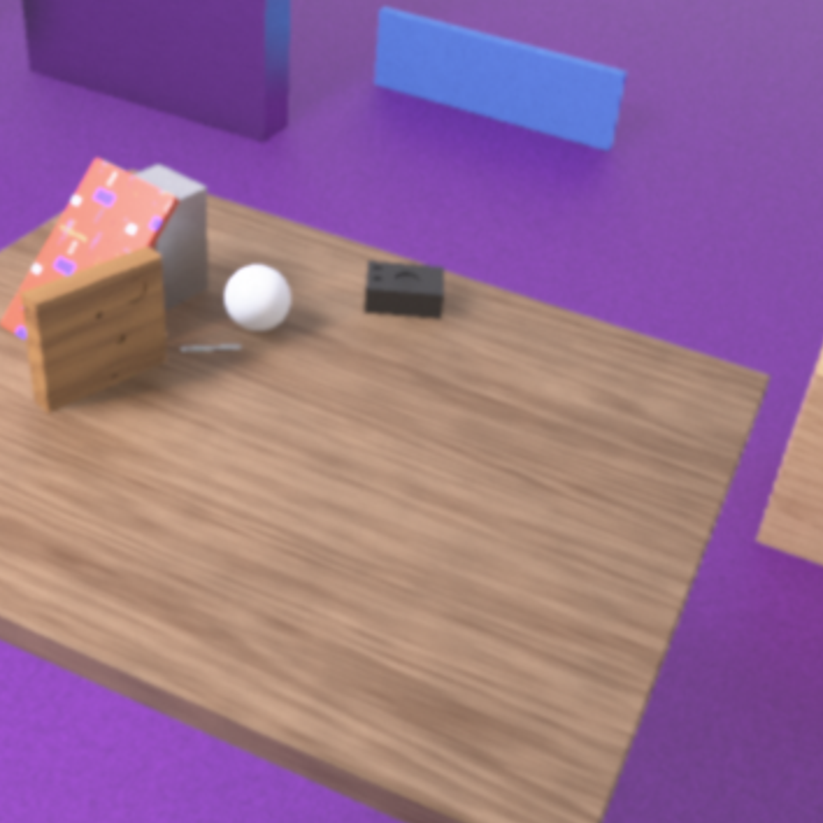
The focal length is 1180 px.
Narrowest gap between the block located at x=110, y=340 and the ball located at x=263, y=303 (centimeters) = 7 centimeters
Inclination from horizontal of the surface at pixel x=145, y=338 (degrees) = 90°
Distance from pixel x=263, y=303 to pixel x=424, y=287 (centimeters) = 16 centimeters
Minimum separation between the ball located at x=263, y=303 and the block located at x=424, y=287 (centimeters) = 7 centimeters
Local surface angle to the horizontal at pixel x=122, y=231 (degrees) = 45°
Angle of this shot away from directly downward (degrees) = 52°
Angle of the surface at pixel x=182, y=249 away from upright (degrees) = 0°
